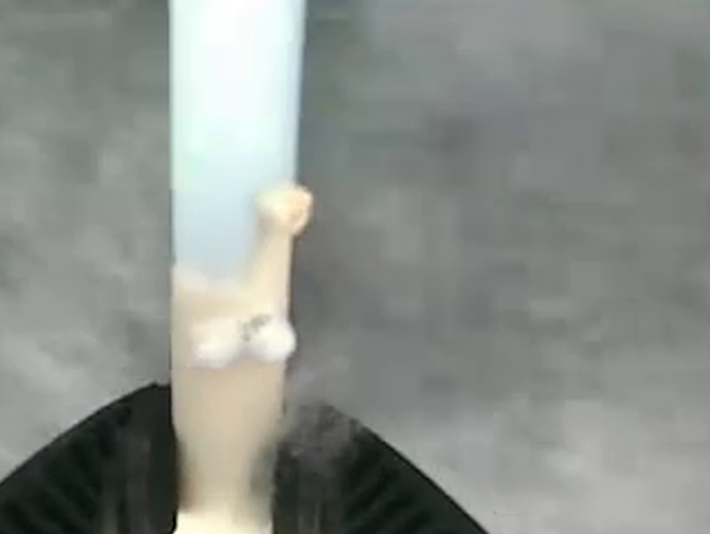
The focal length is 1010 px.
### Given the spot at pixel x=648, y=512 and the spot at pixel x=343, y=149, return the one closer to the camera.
The spot at pixel x=343, y=149.

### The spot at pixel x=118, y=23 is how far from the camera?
10.0 cm.

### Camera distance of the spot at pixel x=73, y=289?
11.5 cm.

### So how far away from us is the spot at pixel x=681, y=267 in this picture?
11.6 cm.

